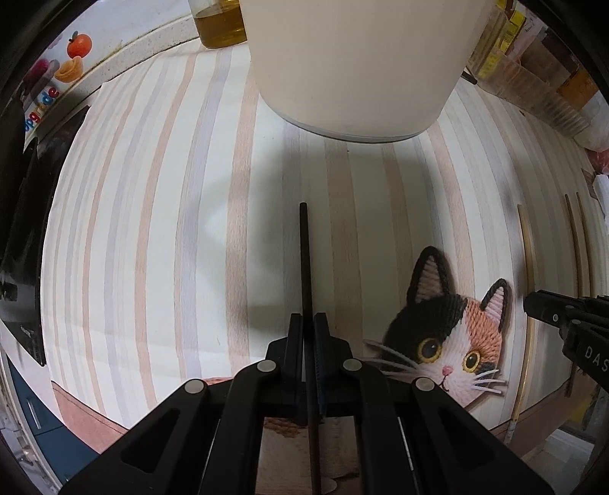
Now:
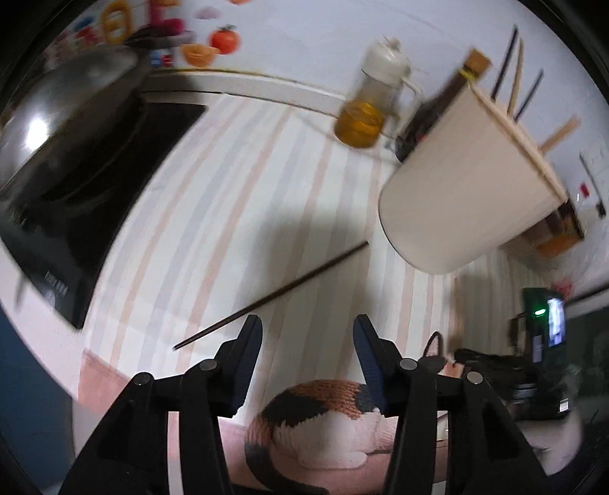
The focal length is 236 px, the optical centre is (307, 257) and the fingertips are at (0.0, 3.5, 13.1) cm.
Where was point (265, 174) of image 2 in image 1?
[123, 132]
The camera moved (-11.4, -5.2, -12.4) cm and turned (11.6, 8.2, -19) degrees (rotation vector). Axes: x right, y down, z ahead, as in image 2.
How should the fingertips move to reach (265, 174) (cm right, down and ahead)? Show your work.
Match in image 1: (123, 132)
Lens distortion: too large to triangulate
Depth by eye ≈ 29.1 cm
Right of the camera ≈ -5.5 cm
Down from the camera ≈ -10.8 cm
Offset = (right, down, depth) - fingertips = (-5.5, -10.8, 29.1) - (0.0, 3.5, 13.1) = (-5.5, -14.3, 16.0) cm
If I closed now, would that point be between the fingertips? no
